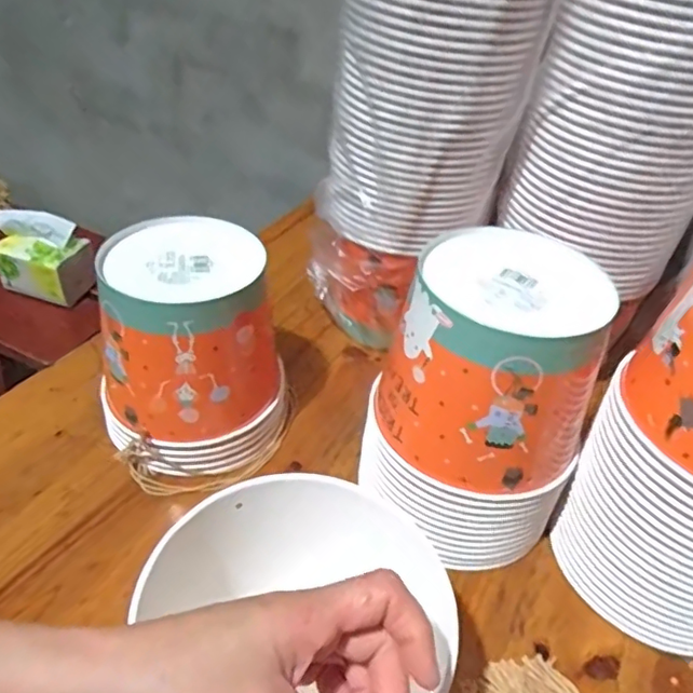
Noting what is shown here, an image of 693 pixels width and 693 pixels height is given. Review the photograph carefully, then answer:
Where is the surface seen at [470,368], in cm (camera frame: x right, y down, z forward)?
(7.7, 1.4, 38.1)

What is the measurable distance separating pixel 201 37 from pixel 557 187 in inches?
30.65

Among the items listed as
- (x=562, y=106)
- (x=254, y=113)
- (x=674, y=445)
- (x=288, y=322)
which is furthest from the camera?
(x=254, y=113)

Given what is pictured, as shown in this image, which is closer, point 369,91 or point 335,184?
point 369,91

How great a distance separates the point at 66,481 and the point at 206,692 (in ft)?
1.143

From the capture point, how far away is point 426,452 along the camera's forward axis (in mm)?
430

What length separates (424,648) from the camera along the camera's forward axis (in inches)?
9.99

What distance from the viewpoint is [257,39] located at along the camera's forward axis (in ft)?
3.373

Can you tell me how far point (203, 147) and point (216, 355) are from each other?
2.495ft

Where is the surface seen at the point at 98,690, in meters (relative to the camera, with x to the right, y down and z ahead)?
(-0.091, 0.127, 0.226)

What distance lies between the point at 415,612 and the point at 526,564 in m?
0.275

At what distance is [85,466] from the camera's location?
1.752 ft

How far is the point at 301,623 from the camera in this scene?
9.72 inches

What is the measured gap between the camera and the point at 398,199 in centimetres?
56.1

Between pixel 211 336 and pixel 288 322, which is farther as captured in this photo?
pixel 288 322

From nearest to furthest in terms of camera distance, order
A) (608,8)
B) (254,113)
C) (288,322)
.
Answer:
1. (608,8)
2. (288,322)
3. (254,113)

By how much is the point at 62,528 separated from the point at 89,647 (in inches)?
11.18

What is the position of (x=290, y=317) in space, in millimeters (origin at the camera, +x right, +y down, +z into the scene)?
(-65, -34, 717)

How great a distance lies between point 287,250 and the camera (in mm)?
817

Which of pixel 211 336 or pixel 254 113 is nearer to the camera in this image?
pixel 211 336

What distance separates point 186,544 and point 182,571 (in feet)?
0.048

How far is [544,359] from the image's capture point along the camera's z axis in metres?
0.370

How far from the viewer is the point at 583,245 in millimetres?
553
